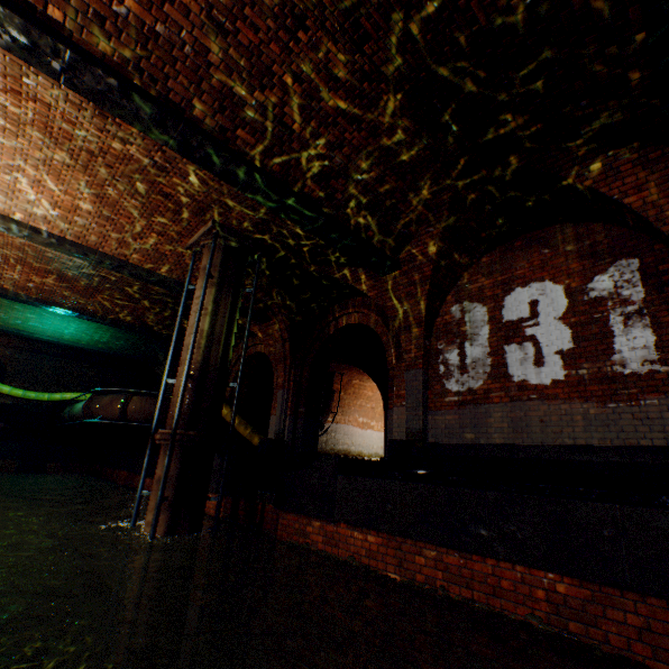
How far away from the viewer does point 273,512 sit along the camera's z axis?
7.20 m

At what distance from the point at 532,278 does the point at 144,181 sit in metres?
7.40

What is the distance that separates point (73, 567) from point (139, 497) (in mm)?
12081

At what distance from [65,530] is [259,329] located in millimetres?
14278

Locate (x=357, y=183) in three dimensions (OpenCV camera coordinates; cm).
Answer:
(39, -250, 605)

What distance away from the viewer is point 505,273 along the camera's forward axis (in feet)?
23.7

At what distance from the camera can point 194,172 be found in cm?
603

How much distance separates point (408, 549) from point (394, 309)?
5.11 meters

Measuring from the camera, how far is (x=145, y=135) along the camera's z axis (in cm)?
536

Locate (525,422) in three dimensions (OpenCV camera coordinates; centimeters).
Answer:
(333, 154, 612)

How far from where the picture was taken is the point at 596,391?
5.51 meters

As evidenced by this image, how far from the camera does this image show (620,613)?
3043 millimetres

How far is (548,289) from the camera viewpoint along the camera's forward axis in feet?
21.3

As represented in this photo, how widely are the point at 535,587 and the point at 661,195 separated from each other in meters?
5.36

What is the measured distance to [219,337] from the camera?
734 centimetres

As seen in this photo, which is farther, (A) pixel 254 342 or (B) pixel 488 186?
(A) pixel 254 342

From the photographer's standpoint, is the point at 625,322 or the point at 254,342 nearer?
the point at 625,322

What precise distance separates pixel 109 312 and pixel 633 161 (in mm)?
14182

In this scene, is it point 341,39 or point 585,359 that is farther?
point 585,359

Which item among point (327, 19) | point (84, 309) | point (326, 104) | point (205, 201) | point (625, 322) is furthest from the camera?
point (84, 309)

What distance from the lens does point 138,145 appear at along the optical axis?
18.6 feet

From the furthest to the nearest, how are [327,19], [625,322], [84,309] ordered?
[84,309]
[625,322]
[327,19]

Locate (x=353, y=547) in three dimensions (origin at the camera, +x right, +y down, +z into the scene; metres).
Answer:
(0.28, 3.21, 5.31)
